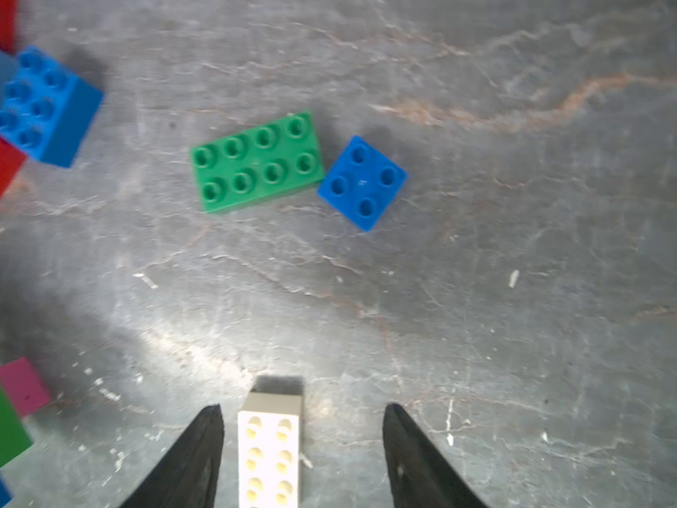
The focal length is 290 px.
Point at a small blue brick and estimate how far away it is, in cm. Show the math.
Position in the image: (363, 182)
Endpoints: (333, 164), (389, 204)
Size in pixels = √((389 - 333)² + (204 - 164)²) = 69 px
Actual size ≈ 3.2 cm
Depth = focal length × actual size / size in pixels = 290 × 3.2 / 69 = 13.4 cm
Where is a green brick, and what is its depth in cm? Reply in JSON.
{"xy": [258, 161], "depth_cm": 14.1}
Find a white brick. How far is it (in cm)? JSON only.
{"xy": [269, 458], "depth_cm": 15.1}
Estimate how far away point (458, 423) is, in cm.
16.0
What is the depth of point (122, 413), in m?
0.182
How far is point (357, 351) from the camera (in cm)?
16.3
